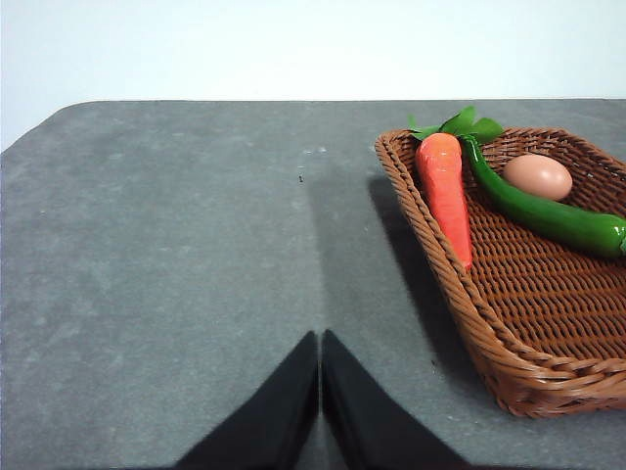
From the camera's point of view, is the basket near (528, 324) or the pale egg near (538, 176) farther away?
Answer:
pale egg
Estimate how far from the lens the long green pepper near (543, 210) is. (in inches) Number only.
Answer:
14.1
Could you check if the surface at (412, 370) is closer to the camera than 4.7 inches? True or false?
Answer:
False.
The carrot near (447, 191) or the surface at (469, 377): which one is farther away from the camera?
Answer:
carrot near (447, 191)
distance from camera to the surface at (582, 285)? (in inches) Number only.
Answer:
12.4
I want the one farther from the camera, the surface at (191, 329) or the surface at (552, 446).
Answer:
surface at (191, 329)
distance from camera to the surface at (139, 291)? (in inches) Number only.
Answer:
12.7
